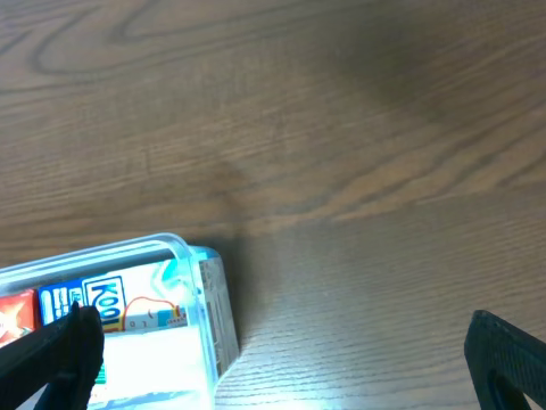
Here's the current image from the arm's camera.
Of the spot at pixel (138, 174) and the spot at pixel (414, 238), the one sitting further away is the spot at pixel (138, 174).
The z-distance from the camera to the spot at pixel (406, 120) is 12.8 in.
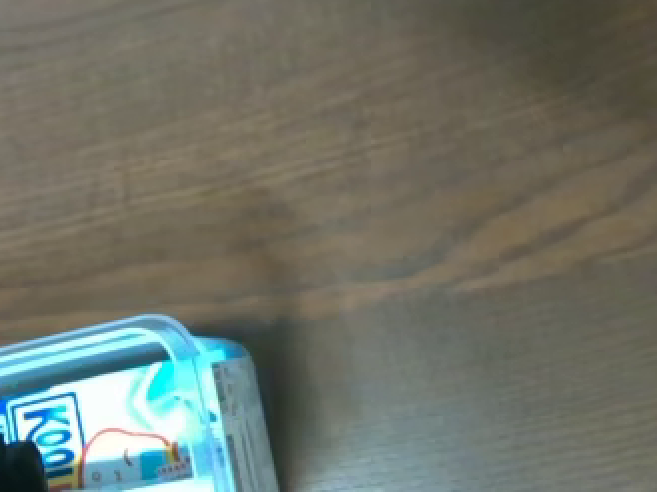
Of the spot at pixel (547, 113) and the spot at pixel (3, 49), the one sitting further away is the spot at pixel (3, 49).
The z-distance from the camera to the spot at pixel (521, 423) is 12.3 in.
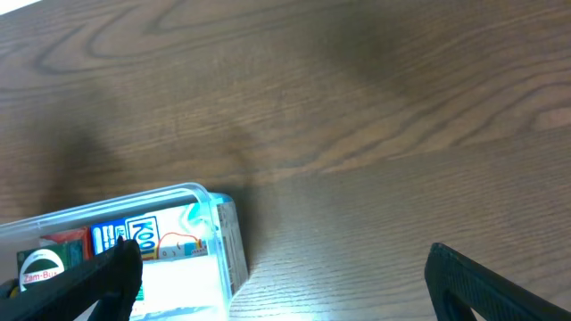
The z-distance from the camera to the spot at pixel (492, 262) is 11.4 in.
